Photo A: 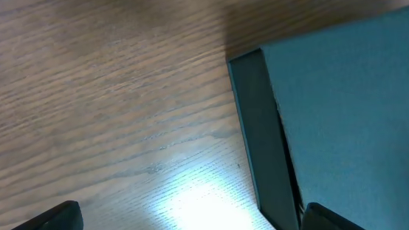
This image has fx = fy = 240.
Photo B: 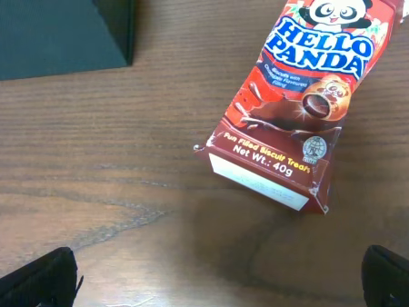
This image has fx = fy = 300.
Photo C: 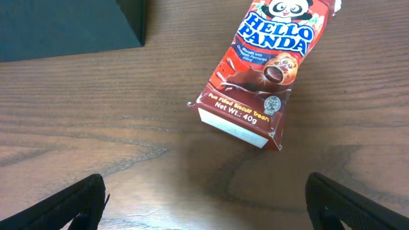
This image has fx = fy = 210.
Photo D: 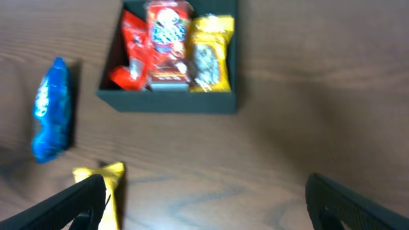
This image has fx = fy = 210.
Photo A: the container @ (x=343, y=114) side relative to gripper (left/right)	Right.
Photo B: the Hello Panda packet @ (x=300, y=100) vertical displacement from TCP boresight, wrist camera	Up by 0.038 m.
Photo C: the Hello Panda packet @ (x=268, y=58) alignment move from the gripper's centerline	Right by 0.047 m, up by 0.046 m.
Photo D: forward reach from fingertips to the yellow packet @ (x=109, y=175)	0.167 m.
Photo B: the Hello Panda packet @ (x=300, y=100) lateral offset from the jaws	Right by 0.042 m.
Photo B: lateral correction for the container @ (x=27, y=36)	Left.
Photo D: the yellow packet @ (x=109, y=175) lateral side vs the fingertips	Left.
